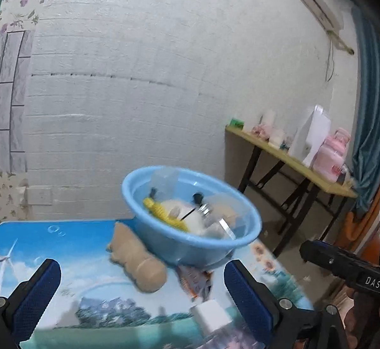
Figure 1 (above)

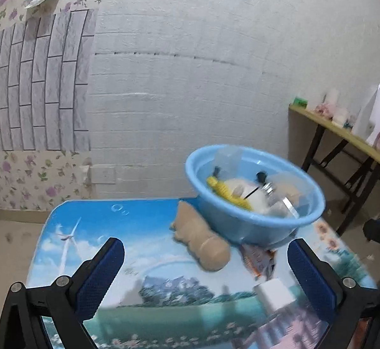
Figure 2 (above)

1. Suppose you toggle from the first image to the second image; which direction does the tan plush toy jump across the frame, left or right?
Right.
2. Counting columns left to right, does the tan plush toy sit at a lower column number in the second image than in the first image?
No.
